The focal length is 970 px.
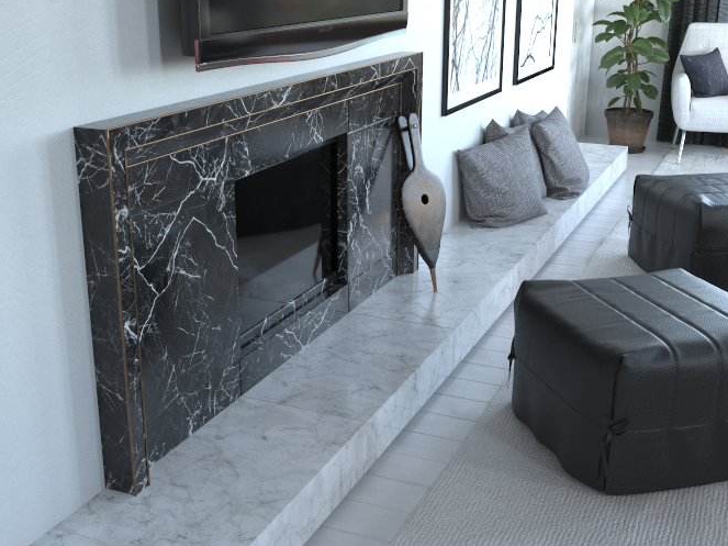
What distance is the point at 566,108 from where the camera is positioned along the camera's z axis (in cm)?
587

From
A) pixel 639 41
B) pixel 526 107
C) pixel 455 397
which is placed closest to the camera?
pixel 455 397

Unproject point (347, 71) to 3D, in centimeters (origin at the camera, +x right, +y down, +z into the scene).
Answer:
(-5, -56, 273)

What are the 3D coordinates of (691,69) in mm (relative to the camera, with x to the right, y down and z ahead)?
(2038, -1265, 6046)

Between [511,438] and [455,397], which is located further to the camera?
[455,397]

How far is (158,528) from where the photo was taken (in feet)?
6.28

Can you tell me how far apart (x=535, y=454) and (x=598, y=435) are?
0.87 feet

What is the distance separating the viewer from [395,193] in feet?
10.4

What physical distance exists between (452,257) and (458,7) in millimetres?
969

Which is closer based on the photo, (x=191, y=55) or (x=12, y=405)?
(x=12, y=405)

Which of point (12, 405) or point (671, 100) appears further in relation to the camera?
point (671, 100)

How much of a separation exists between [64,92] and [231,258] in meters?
0.68

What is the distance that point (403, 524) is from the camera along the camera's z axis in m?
2.21

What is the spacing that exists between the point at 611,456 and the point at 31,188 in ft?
4.64

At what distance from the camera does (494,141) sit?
4148 mm

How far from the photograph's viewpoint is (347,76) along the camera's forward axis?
273cm

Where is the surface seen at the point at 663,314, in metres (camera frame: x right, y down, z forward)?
(0.75, 0.10, 2.43)

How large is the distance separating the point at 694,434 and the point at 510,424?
1.75ft

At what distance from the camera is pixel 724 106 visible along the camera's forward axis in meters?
5.88

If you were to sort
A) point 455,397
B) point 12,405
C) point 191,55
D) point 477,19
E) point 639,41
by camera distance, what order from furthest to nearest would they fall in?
point 639,41 → point 477,19 → point 455,397 → point 191,55 → point 12,405

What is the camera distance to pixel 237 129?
228 cm

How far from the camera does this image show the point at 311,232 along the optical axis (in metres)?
2.85

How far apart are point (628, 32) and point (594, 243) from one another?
292 centimetres
